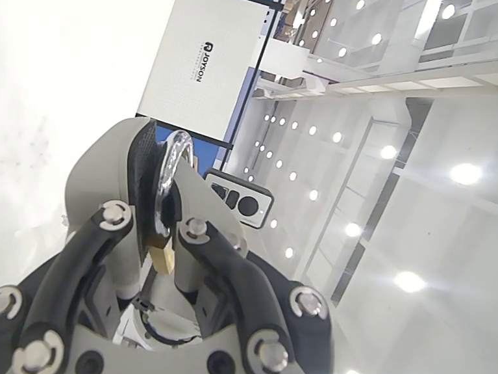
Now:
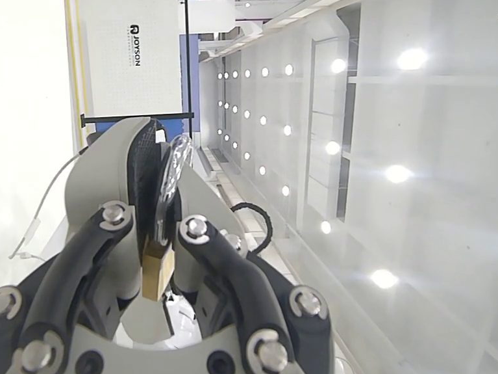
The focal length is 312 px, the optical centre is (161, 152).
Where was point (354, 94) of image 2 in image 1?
[394, 186]
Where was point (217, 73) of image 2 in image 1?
[265, 114]
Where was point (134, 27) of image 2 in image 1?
[208, 45]
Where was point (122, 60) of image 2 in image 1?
[185, 71]
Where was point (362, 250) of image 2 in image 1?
[344, 343]
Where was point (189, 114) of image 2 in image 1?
[228, 145]
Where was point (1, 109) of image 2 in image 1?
[93, 91]
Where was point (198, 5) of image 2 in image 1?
[272, 44]
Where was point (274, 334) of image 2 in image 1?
on the gripper
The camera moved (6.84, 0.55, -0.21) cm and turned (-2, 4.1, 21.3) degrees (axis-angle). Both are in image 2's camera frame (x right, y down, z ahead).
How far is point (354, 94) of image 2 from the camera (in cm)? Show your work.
Same point in image 1: (394, 186)
Lens distortion: too large to triangulate
Depth by eye ≈ 491.1 cm
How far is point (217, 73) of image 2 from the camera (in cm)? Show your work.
Same point in image 1: (265, 114)
Lens distortion: small
With the camera's turn undone = (265, 114) rotated by (2, -4.1, -21.3) degrees = (219, 73)
Disparity in x = 219 - 217 = 2 px, too small to triangulate
Depth by eye ≈ 699.4 cm
